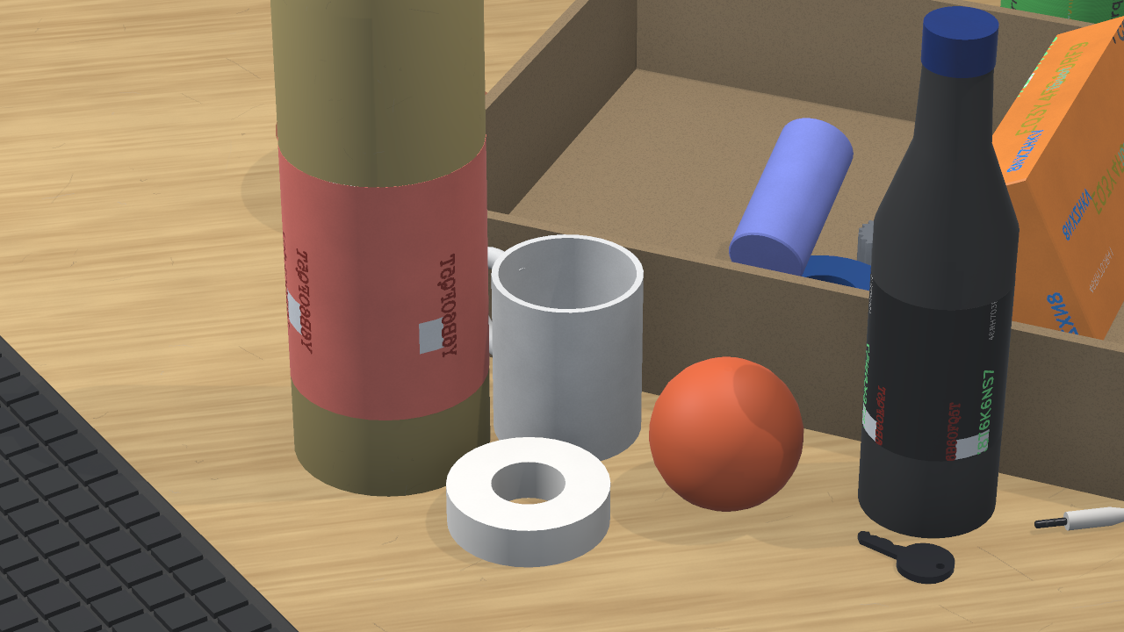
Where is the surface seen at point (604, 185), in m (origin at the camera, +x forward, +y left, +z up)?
(1.622, -0.022, 0.066)

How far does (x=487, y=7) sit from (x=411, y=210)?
502 mm

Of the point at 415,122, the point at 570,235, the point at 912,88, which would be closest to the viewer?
the point at 415,122

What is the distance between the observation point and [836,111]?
1.690 metres

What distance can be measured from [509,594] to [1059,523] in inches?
9.43

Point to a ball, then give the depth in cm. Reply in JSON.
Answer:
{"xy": [726, 434], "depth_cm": 134.1}

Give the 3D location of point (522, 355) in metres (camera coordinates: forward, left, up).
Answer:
(1.390, 0.017, -0.017)

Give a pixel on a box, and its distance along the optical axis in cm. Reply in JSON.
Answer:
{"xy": [1069, 183], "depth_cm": 146.9}

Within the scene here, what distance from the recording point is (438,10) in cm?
127.9

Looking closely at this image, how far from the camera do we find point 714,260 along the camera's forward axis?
1418 millimetres

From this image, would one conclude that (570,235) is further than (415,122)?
Yes

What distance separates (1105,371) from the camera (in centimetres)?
136.0

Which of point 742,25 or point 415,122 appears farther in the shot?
point 742,25

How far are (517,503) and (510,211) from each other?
0.250 m

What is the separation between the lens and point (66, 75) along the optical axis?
5.686 ft

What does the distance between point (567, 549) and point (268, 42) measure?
0.514 meters

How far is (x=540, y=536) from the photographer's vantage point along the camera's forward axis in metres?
1.340

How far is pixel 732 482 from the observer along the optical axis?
1.347m

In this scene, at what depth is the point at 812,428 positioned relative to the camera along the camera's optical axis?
1.436m
